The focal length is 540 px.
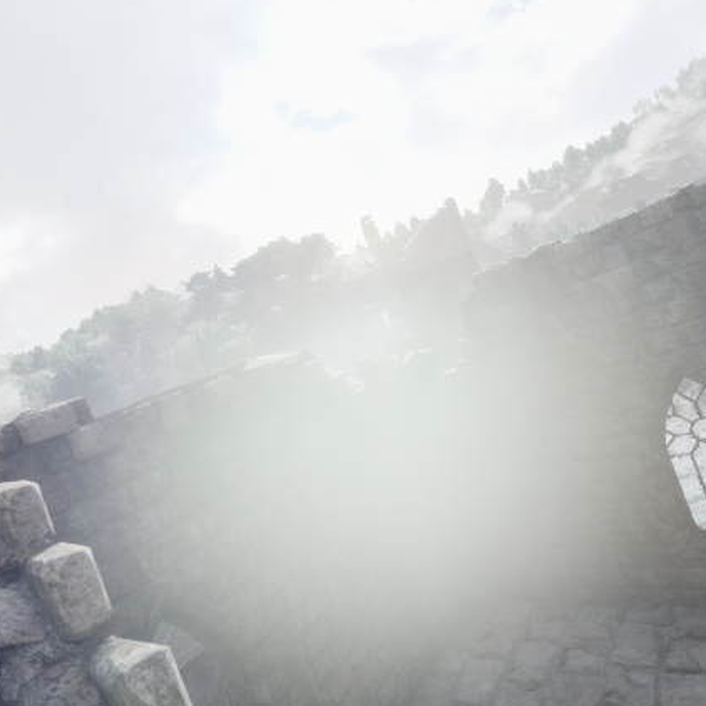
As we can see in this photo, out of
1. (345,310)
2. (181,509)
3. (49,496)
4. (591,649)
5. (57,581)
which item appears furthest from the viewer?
(345,310)

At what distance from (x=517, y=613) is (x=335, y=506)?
15.6 feet

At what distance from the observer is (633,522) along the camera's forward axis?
10.3m

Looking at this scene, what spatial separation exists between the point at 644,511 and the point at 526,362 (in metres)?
3.34

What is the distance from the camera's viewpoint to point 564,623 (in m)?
10.8

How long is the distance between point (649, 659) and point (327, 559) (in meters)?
5.46

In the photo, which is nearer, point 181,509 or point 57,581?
point 57,581

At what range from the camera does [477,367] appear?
1128 centimetres

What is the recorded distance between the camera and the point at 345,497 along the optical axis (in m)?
10.2

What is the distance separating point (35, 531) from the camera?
291cm

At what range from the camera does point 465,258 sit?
37635 millimetres

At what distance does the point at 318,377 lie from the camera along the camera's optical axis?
10465 millimetres

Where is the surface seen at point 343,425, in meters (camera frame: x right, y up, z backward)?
(-0.17, -1.35, -10.66)

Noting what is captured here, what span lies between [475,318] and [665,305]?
11.3 feet

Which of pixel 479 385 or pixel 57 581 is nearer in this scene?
pixel 57 581

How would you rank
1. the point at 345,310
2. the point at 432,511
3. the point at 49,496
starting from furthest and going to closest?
1. the point at 345,310
2. the point at 432,511
3. the point at 49,496

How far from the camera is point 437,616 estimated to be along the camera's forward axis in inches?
451

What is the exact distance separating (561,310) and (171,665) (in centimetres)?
904

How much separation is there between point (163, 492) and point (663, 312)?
8372 millimetres

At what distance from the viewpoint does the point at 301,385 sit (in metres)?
10.2

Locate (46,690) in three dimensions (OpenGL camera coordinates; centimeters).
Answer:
(-133, -144, -255)

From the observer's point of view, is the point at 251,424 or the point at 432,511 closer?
the point at 251,424

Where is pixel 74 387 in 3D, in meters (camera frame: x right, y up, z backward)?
(-35.70, -3.99, -70.63)
